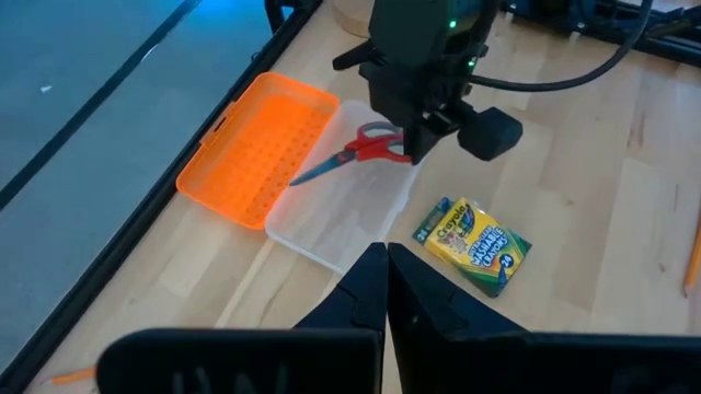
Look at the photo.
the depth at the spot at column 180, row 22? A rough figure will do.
Roughly 188 centimeters from the viewpoint.
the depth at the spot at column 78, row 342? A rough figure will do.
Roughly 40 centimeters from the viewpoint.
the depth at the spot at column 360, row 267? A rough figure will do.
Roughly 9 centimeters from the viewpoint.
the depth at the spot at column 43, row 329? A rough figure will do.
Roughly 39 centimeters from the viewpoint.
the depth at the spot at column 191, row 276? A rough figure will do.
Roughly 43 centimeters from the viewpoint.
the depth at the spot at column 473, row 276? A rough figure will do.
Roughly 39 centimeters from the viewpoint.
